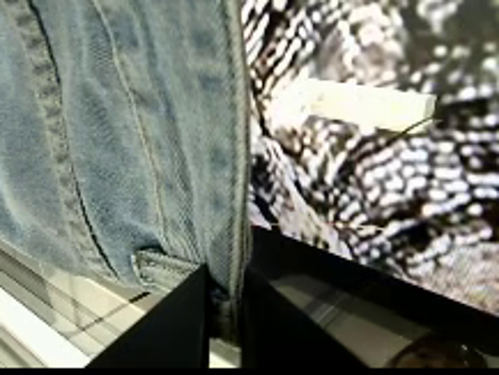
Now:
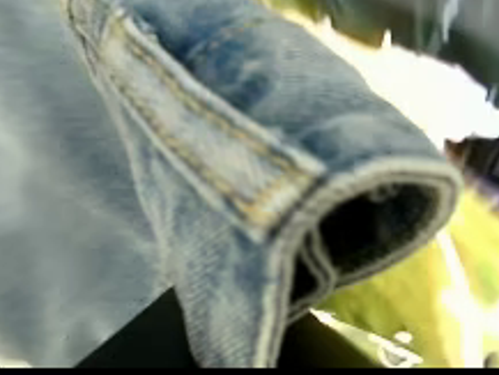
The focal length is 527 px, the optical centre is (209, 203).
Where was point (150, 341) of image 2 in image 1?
on the gripper
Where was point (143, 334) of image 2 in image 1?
on the gripper
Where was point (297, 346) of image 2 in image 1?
on the gripper
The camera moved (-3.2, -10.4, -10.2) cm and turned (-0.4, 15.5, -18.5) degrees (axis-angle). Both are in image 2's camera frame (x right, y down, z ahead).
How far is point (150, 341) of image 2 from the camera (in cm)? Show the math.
In image 1: it moves with the camera, so can't triangulate
Estimated depth: about 11.5 cm
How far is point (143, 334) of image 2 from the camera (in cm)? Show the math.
In image 1: it moves with the camera, so can't triangulate
Estimated depth: about 11.9 cm
